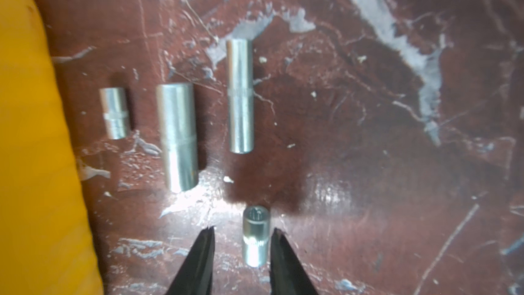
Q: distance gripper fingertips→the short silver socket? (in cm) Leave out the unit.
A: 1
